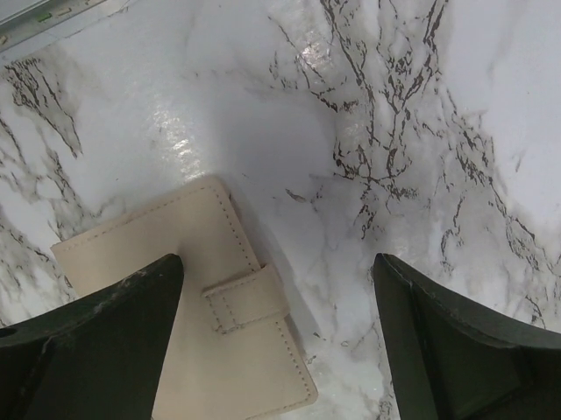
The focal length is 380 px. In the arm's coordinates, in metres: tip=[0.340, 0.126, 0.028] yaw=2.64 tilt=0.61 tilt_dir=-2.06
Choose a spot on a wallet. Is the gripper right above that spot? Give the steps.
Wallet: at (236, 375)
Going straight down, the gripper lands at: (281, 248)
Offset right in the image ≈ -0.020 m
Offset up in the image ≈ -0.055 m
Image right, in the arm's axes = (cos(yaw), sin(yaw)) = (cos(2.64), sin(2.64)) = (-0.877, 0.481)
Image up, in the arm's axes = (-sin(yaw), cos(yaw)) = (-0.481, -0.877)
Move = offset right × image right + offset up × image up = -0.020 × (-0.877, 0.481) + (-0.055) × (-0.481, -0.877) = (0.044, 0.039) m
New position = tip + move = (0.340, 0.126) + (0.044, 0.039) = (0.384, 0.165) m
Length of the move = √(0.044² + 0.039²) = 0.059 m
Lined up (within 0.02 m)? 0.059 ≥ 0.02, so no
